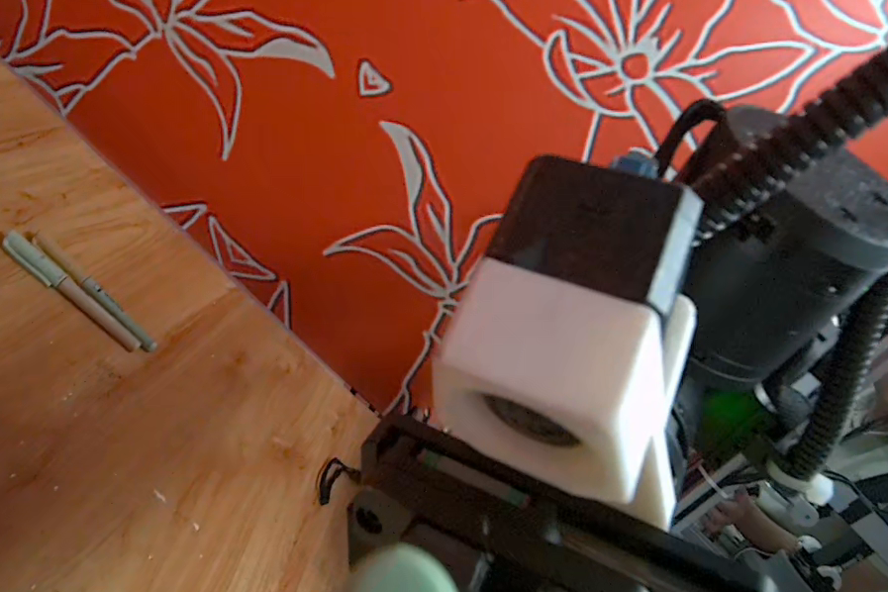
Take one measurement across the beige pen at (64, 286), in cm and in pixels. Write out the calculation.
Physical size ≈ 13.9 cm
Edges: (5, 236), (139, 349)
Apparent size = √((139 − 5)² + (349 − 236)²) = 175 px
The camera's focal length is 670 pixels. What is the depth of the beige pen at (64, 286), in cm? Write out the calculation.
Depth = focal length × physical size ÷ apparent size = 670 × 13.9 ÷ 175 = 53.2 cm
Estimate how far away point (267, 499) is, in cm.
55.6
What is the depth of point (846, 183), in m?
0.177
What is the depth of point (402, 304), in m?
0.820
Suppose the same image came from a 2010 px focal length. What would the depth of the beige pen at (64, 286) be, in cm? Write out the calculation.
Depth = focal length × physical size ÷ apparent size = 2010 × 13.9 ÷ 175 = 159.7 cm
